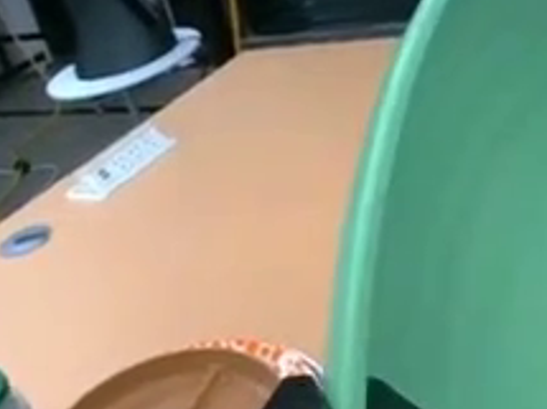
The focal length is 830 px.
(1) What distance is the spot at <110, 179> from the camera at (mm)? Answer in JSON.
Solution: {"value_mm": 1167}
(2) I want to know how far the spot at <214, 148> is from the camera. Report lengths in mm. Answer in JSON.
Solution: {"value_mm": 1160}
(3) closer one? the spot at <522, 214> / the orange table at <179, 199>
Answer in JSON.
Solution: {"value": "spot at <522, 214>"}
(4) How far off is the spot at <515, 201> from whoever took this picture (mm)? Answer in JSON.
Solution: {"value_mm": 150}
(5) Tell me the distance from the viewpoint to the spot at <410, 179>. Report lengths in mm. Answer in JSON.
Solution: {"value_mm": 134}
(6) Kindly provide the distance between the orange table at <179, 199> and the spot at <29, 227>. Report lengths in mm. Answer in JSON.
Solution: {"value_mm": 223}
